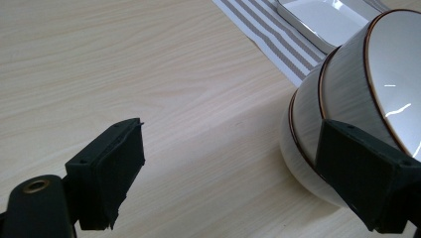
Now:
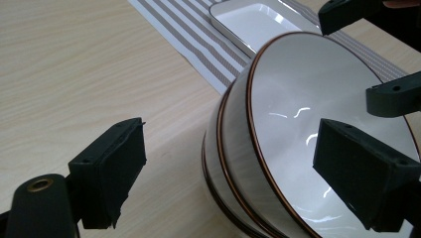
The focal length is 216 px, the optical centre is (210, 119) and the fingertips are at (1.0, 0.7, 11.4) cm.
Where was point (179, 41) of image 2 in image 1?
[247, 26]
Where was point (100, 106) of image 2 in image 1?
[182, 78]
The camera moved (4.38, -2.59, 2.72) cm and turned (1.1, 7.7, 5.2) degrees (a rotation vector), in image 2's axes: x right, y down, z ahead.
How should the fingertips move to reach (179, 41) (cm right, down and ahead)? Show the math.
Same point in image 1: (247, 26)
Lens distortion: small
With the camera's turn undone = (247, 26) rotated by (-1.1, -7.7, -5.2) degrees = (209, 30)
Disparity in x = 209 − 179 = 30 px
Pixels from centre = 209 − 210 = -1 px
Depth = (focal length × move right − pixels from centre × move ahead) / disparity = (216 × 4.38 − (-1) × 2.72) / 30 = (946.08 − (-2.72)) / 30 = 948.8 / 30 = 31.6 cm
Right of the camera = (x − centre x) × depth / focal length = (179 − 210) × 31.6 / 216 = -4.5 cm
Down from the camera = (y − centre y) × depth / focal length = (41 − 119) × 31.6 / 216 = -11.4 cm
Offset = (right, down, depth) − fingertips = (-4.5, -11.4, 31.6) − (1.0, 0.7, 11.4) = (-5.5, -12.1, 20.2) cm
Would closing now pinch that exact spot? no
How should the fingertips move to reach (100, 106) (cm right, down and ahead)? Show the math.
Same point in image 1: (182, 78)
Lens distortion: small
With the camera's turn undone = (182, 78) rotated by (-1.1, -7.7, -5.2) degrees = (148, 85)
Disparity in x = 148 − 100 = 48 px
Pixels from centre = 148 − 210 = -62 px
Depth = (focal length × move right − pixels from centre × move ahead) / disparity = (216 × 4.38 − (-62) × 2.72) / 48 = (946.08 − (-168.64)) / 48 = 1114.72 / 48 = 23.2 cm
Right of the camera = (x − centre x) × depth / focal length = (100 − 210) × 23.2 / 216 = -11.8 cm
Down from the camera = (y − centre y) × depth / focal length = (106 − 119) × 23.2 / 216 = -1.4 cm
Offset = (right, down, depth) − fingertips = (-11.8, -1.4, 23.2) − (1.0, 0.7, 11.4) = (-12.8, -2.1, 11.8) cm
Would closing now pinch that exact spot? no
